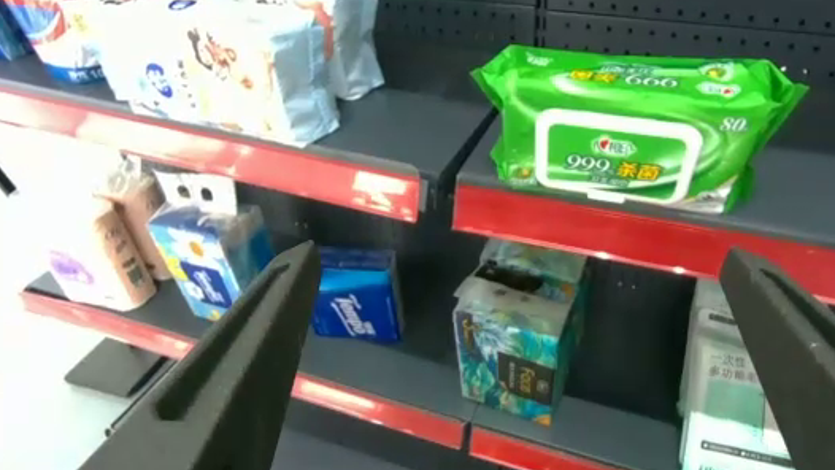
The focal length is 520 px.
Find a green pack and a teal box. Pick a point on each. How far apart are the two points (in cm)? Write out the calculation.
Green pack: pixel (632, 127), depth ~ 37.5 cm
Teal box: pixel (519, 312), depth ~ 65.6 cm
Offset across the image ~ 16.0 cm
Depth offset = 65.6 - 37.5 = 28.1 cm
Straight-line distance = sqrt(offset across the image**2 + depth offset**2) = sqrt(16.0**2 + 28.1**2) = 32.3 cm
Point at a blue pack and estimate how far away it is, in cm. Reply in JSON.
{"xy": [356, 312], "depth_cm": 86.5}
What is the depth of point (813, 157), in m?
0.477
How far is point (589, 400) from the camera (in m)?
0.790
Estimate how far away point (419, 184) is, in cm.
48.3
